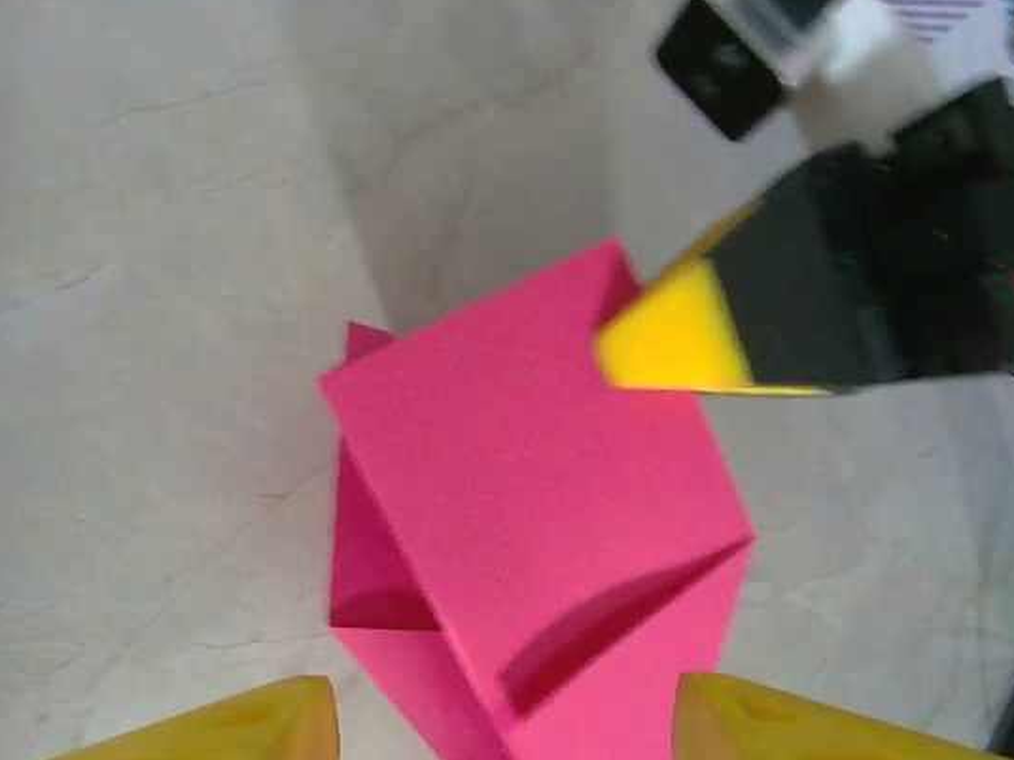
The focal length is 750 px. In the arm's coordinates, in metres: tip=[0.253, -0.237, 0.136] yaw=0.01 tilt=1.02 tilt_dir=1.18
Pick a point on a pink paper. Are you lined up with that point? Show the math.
Pink paper: pixel (543, 535)
Spot straight below the gripper: (245, 754)
Error right in the image ≈ 0.057 m
Error up in the image ≈ 0.051 m
Image right, in the arm's axes = (cos(yaw), sin(yaw)) = (cos(0.01), sin(0.01)) = (1.000, 0.010)
Image up, in the arm's axes = (-sin(yaw), cos(yaw)) = (-0.010, 1.000)
Move = error right × image right + error up × image up = 0.057 × (1.000, 0.010) + 0.051 × (-0.010, 1.000) = (0.056, 0.052) m
Goal = tip + move = (0.253, -0.237) + (0.056, 0.052) = (0.309, -0.185) m
Distance to move = √(0.056² + 0.052²) = 0.076 m
Lined up (within 0.02 m)? 0.076 ≥ 0.02, so no
